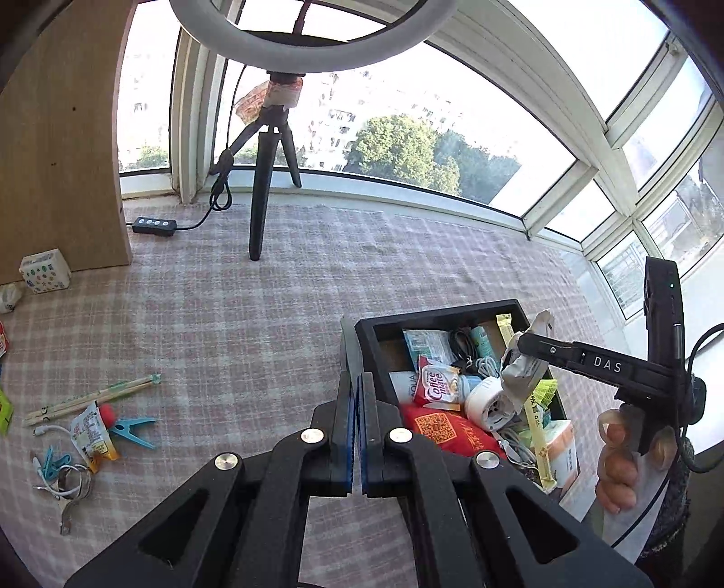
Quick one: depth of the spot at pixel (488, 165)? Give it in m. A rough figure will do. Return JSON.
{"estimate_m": 0.52}
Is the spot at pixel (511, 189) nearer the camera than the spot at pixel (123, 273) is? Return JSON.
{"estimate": false}
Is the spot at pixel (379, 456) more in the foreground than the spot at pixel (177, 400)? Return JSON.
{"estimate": true}
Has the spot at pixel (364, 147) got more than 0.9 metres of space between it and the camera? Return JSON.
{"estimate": false}
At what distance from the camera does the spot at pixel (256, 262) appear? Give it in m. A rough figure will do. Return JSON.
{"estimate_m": 0.33}
